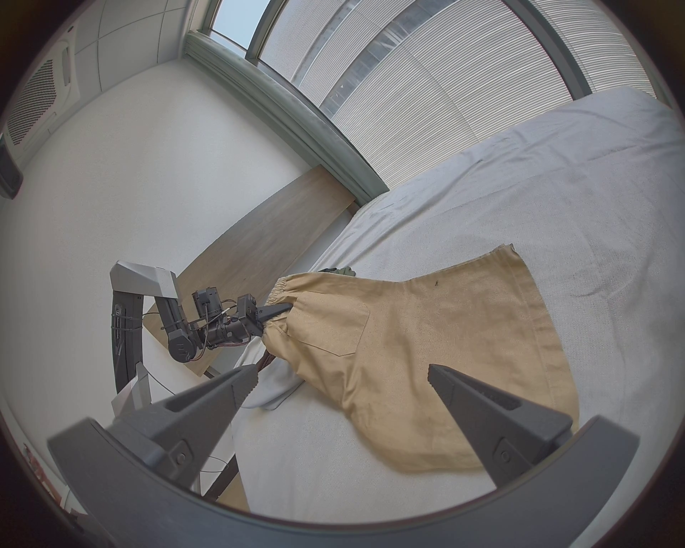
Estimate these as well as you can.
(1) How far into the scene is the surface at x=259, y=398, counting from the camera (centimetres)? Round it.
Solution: around 34 cm
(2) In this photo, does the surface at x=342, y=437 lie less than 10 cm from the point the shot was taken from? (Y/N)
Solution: N
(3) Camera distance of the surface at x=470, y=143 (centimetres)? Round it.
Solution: around 75 cm
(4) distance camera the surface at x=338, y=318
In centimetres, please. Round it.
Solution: around 33 cm
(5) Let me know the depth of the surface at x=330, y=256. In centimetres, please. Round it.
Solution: around 93 cm
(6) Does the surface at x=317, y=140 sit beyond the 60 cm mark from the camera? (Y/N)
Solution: Y
